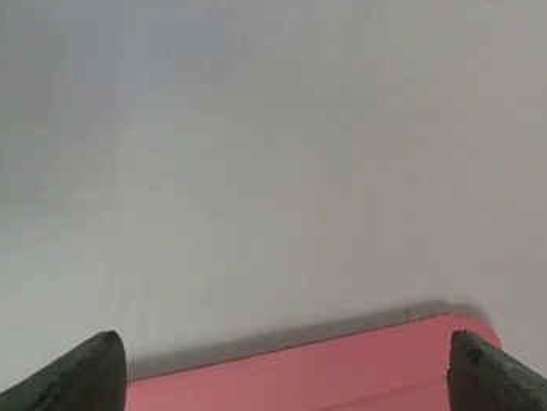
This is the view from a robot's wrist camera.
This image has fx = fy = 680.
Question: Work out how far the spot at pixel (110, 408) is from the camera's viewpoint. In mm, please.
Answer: 133

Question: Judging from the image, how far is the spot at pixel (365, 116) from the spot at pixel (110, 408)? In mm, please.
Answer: 125

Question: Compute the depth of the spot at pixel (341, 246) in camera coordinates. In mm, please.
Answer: 217

